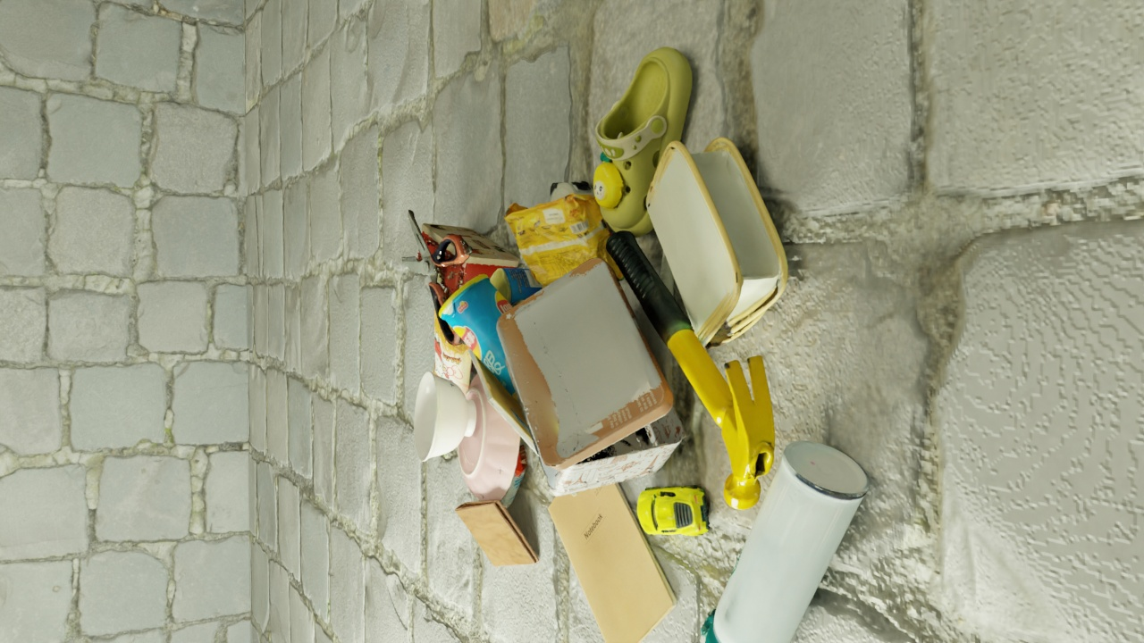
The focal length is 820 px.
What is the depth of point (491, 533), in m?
1.087
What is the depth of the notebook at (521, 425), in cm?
93.2
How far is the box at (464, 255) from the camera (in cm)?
113.8
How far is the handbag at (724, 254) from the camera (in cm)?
75.3
